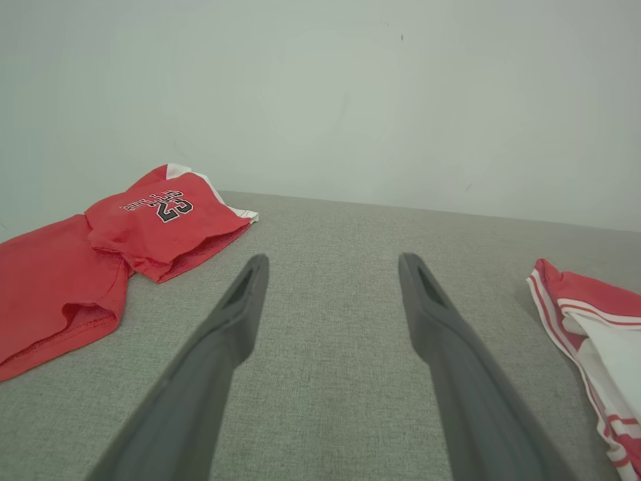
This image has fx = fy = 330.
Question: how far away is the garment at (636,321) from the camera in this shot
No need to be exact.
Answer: Approximately 9 inches

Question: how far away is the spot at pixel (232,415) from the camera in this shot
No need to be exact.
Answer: Approximately 8 inches

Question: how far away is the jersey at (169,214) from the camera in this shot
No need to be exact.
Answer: Approximately 13 inches

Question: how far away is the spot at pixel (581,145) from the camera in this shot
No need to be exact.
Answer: Approximately 24 inches

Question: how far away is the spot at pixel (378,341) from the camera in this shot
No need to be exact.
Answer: Approximately 10 inches

